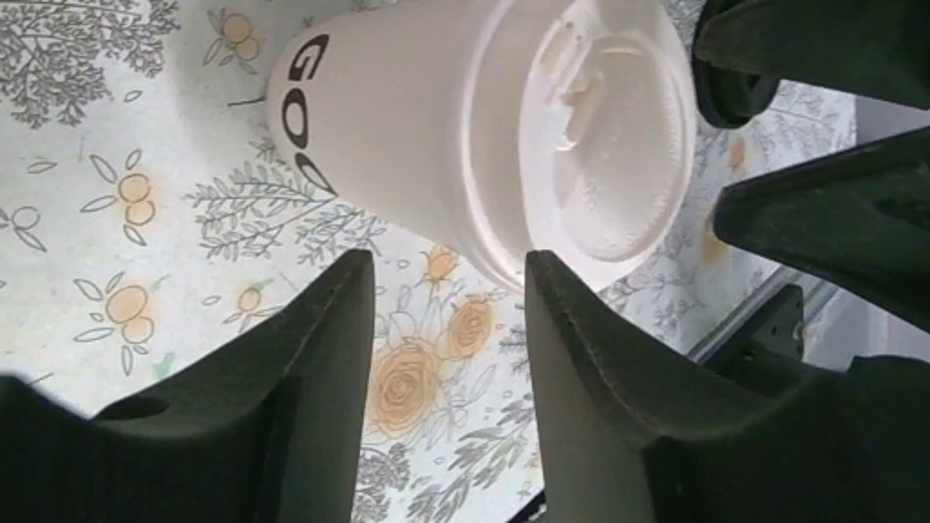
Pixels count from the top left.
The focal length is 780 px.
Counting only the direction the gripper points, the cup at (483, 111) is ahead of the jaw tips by 3.8 centimetres.
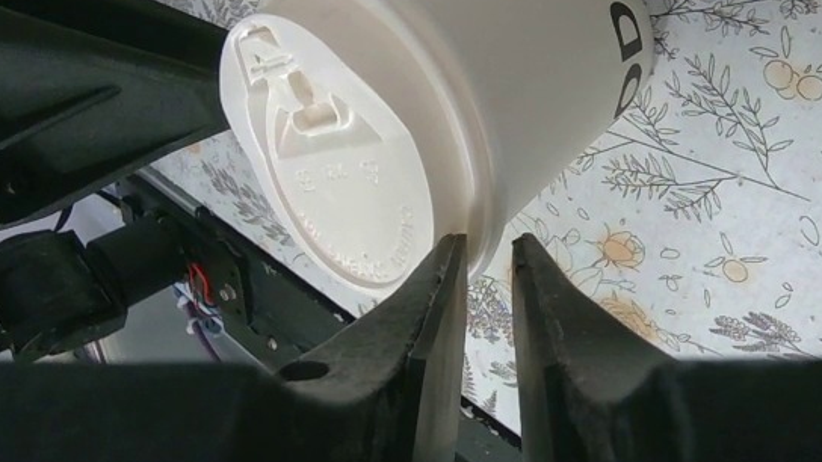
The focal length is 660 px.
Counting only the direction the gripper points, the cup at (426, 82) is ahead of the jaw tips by 2.3 centimetres.
